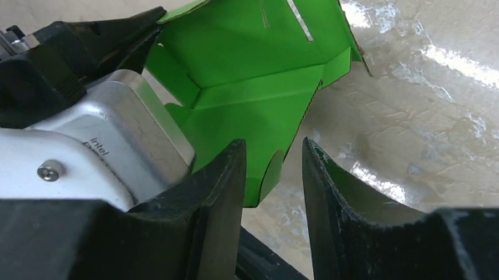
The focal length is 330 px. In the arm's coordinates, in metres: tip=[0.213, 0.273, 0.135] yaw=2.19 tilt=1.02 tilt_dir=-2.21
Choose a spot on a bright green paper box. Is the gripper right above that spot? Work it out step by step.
Bright green paper box: pixel (244, 55)
Where the gripper would land: (271, 145)
Error right in the picture ≈ -0.057 m
Error up in the picture ≈ 0.061 m
Picture right, in the arm's axes = (cos(yaw), sin(yaw)) = (cos(2.19), sin(2.19)) = (-0.580, 0.814)
Picture up, in the arm's axes = (-sin(yaw), cos(yaw)) = (-0.814, -0.580)
Move = error right · picture right + error up · picture up = -0.057 · (-0.580, 0.814) + 0.061 · (-0.814, -0.580) = (-0.017, -0.082) m
New position = tip + move = (0.213, 0.273) + (-0.017, -0.082) = (0.196, 0.191) m
Length of the move = √((-0.017)² + (-0.082)²) = 0.084 m
Lined up (within 0.02 m)? 0.084 ≥ 0.02, so no
